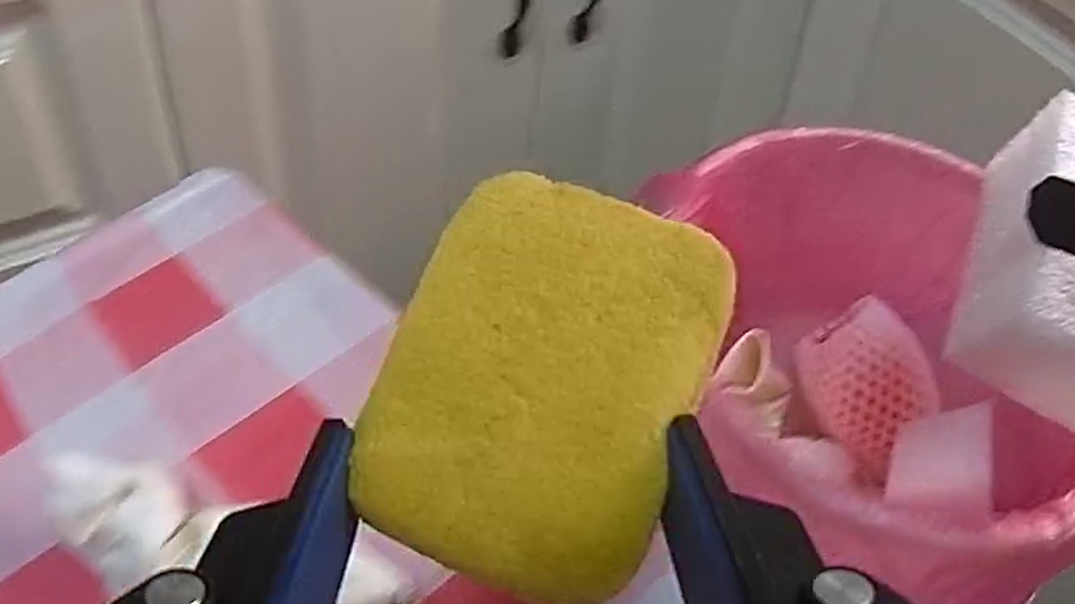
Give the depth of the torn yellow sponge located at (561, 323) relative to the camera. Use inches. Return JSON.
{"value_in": 4.9}
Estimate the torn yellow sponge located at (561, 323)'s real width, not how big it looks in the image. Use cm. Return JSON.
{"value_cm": 4.4}
